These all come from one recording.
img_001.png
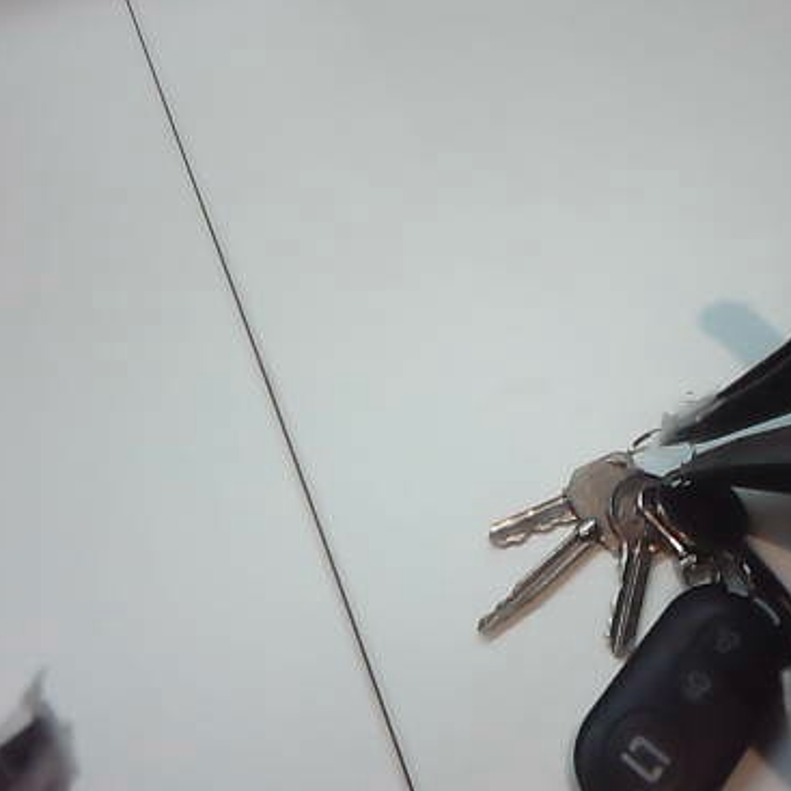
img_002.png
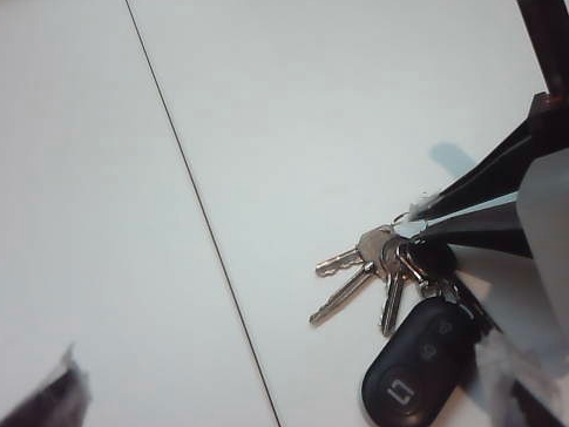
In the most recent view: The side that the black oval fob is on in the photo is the right.
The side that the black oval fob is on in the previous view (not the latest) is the right.
